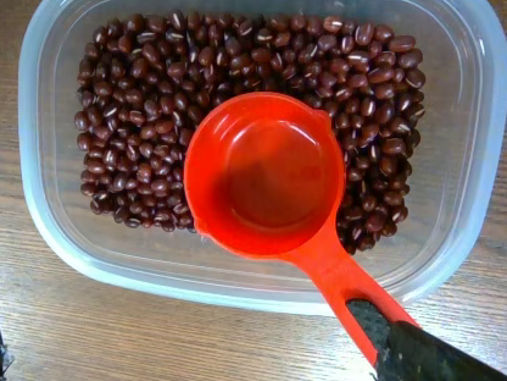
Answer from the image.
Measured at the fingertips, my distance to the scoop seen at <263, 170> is 8 centimetres.
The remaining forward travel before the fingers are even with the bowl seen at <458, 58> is 6 centimetres.
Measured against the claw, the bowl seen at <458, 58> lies right.
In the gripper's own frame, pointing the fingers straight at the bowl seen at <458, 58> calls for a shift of 8 centimetres to the right and 6 centimetres up.
